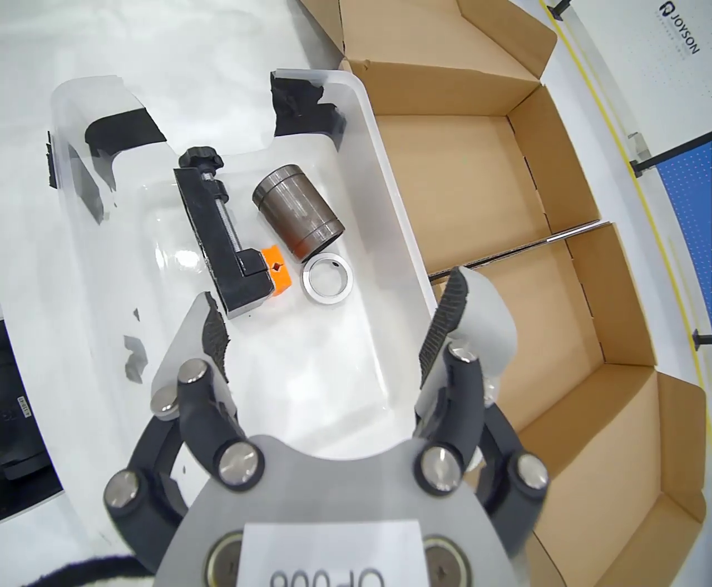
1. Compute the norm of the vector from the bin at (385, 165) to the point at (238, 381). Use centimetres. Just the number.
21.2
2. Which object lies further away from the lens, the point at (384, 472) or the bin at (385, 165)?
bin at (385, 165)
3. depth from camera for the point at (315, 538)
Use centimetres. Just the number.
4.6
4. Depth of the point at (238, 381) from the viewer in centimetres? Just the number.
22.4
5. is the point at (610, 99) closer than 75 centimeters to the camera
no
